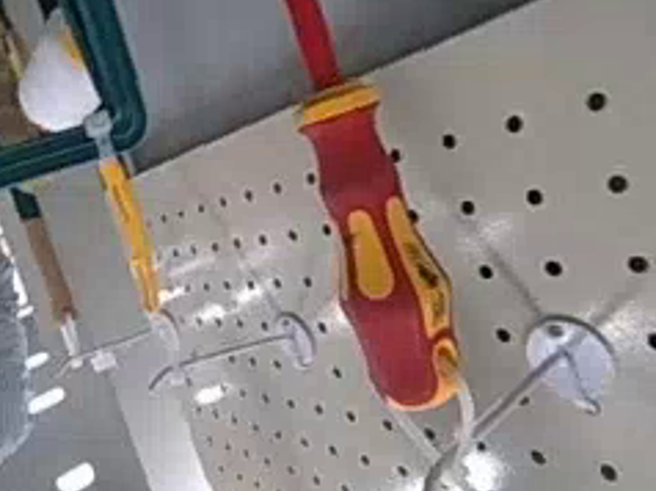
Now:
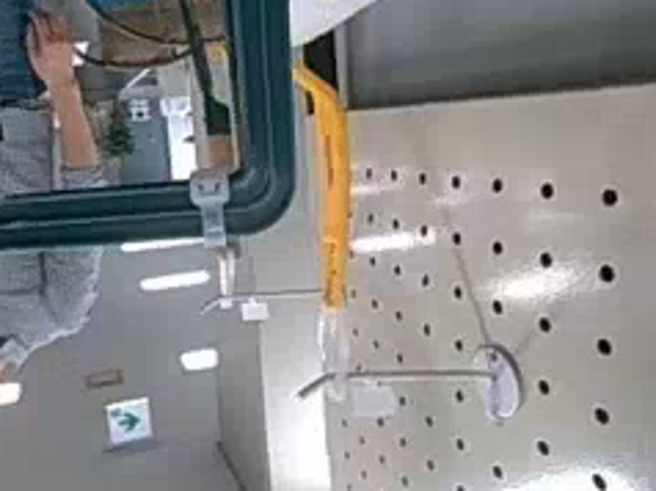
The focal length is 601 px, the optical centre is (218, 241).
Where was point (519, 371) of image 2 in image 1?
[305, 323]
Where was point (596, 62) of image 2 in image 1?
[284, 95]
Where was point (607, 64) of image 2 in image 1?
[290, 96]
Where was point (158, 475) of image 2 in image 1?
out of view
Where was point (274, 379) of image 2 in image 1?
[156, 467]
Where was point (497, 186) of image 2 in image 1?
[250, 195]
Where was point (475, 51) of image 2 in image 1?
[211, 107]
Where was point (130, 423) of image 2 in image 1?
out of view
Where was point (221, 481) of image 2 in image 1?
out of view
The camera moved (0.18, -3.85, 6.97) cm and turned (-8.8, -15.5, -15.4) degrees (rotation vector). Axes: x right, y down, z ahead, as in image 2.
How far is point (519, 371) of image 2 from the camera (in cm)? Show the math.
In image 1: (305, 323)
Lens distortion: small
With the camera's turn undone = (305, 323) rotated by (8.8, 15.5, 15.4) degrees = (463, 278)
Shift in y = 278 - 371 = -93 px
Pixels from centre = 278 - 241 = 37 px
Depth = (focal length * move down - pixels from centre * move ahead) / shift = (601 * (-3.85) - 37 * 6.97) / (-93) = (-2313.85 - 257.89) / (-93) = -2571.74 / (-93) = 27.7 cm
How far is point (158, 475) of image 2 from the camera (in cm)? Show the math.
In image 1: out of view, so can't triangulate
Depth ~ 308.3 cm
